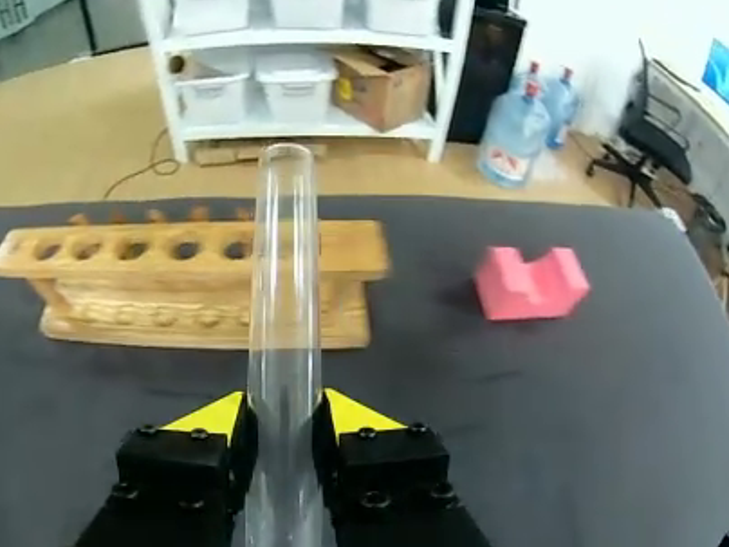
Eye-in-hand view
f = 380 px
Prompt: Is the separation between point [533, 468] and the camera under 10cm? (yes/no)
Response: no

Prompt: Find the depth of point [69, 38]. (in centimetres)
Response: 209.1cm, roughly.

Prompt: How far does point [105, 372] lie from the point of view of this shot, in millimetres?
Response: About 209mm.

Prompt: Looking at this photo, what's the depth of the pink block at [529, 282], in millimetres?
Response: The camera is 265mm from the pink block at [529, 282].

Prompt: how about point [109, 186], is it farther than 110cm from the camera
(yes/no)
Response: yes

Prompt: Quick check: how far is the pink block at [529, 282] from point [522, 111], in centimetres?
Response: Estimated: 140.2cm.

